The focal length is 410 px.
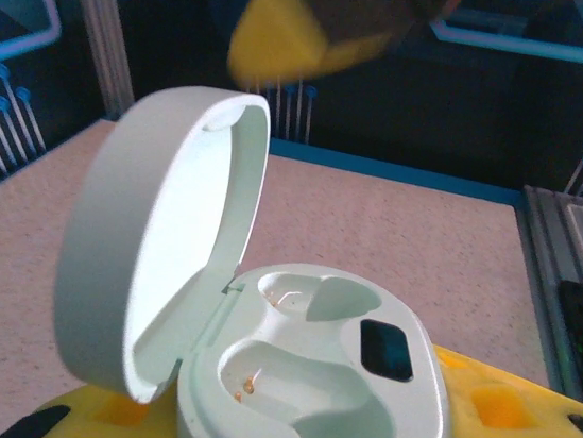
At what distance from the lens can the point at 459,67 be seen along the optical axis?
1.869 ft

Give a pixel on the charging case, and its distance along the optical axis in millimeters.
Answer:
[320,387], 60 millimeters

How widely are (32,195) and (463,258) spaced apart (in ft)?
1.868

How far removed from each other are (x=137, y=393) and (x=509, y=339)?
0.444m

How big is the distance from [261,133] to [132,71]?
2.506ft

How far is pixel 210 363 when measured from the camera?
6.1 cm

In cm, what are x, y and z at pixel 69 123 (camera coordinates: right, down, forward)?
(-37.2, -16.0, 70.4)

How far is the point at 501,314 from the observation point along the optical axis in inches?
17.19

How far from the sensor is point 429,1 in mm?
158

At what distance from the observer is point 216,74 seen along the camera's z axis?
70.0cm

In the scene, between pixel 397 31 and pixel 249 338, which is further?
pixel 397 31

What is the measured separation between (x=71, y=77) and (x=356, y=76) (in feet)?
1.513

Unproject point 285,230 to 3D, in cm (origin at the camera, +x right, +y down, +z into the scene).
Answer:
(-0.8, 1.4, 53.0)

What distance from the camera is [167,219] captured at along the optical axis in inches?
2.71

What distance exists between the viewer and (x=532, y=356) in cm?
39.7

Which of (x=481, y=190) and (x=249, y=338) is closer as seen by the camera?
(x=249, y=338)

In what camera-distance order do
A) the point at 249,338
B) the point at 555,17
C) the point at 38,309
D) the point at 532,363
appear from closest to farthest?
the point at 249,338
the point at 532,363
the point at 38,309
the point at 555,17

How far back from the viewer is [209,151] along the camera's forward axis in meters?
0.077
